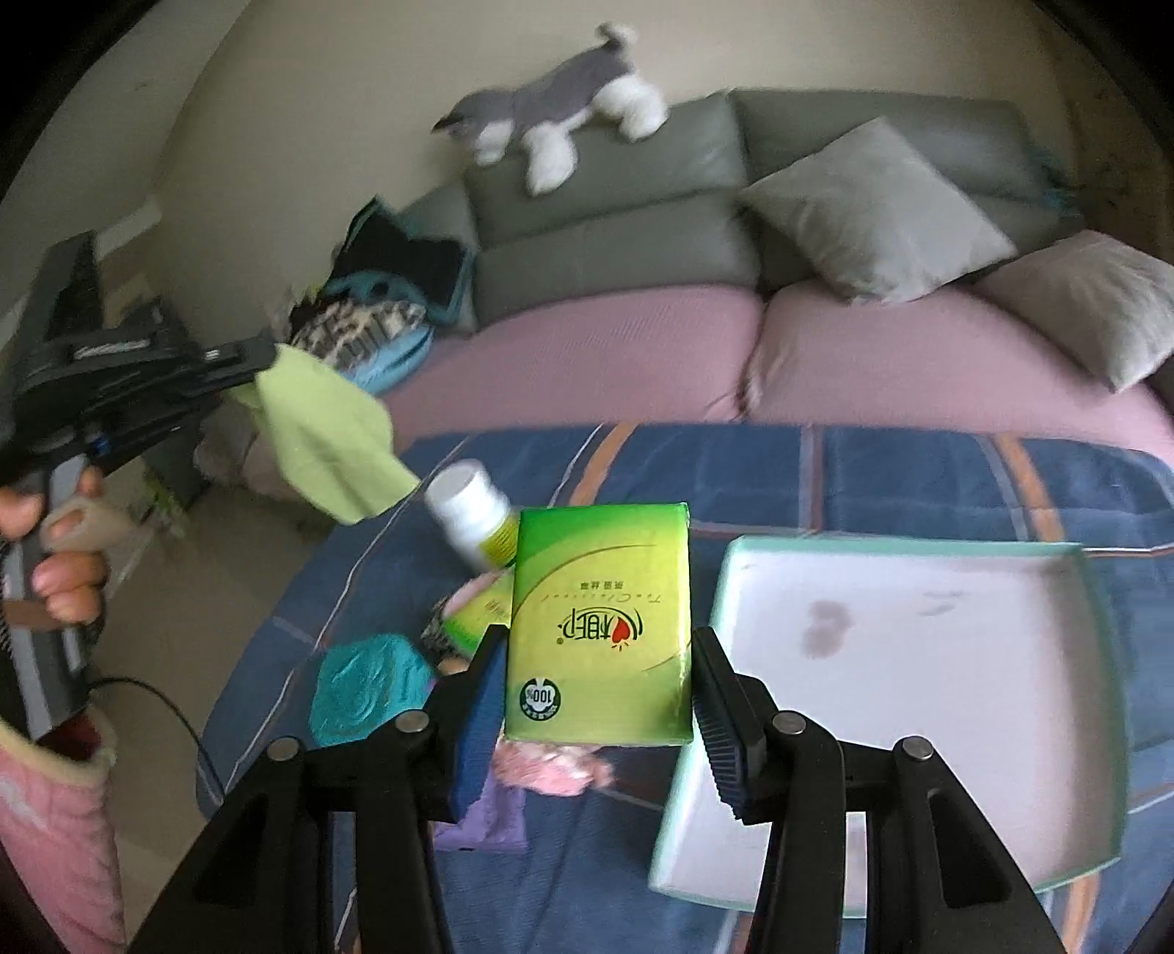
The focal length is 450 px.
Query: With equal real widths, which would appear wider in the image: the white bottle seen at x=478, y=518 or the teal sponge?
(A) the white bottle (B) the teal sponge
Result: B
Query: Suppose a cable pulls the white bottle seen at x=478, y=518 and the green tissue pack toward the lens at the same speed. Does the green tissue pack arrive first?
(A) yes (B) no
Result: A
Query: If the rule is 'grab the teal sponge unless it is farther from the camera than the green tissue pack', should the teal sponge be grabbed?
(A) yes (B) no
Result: B
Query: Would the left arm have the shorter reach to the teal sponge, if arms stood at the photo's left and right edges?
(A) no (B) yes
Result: B
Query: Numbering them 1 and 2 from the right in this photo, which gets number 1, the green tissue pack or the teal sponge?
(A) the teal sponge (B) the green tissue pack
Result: B
